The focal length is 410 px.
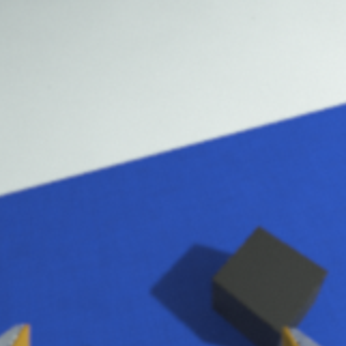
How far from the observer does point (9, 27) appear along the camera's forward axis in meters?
0.37

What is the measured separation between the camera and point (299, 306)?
6.30 inches

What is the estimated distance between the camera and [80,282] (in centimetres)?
20.7

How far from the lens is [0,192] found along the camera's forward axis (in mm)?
248

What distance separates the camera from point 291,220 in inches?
8.69

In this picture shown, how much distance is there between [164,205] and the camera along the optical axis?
23.3cm

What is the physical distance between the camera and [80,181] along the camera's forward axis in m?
0.25

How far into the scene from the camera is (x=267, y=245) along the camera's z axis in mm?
176
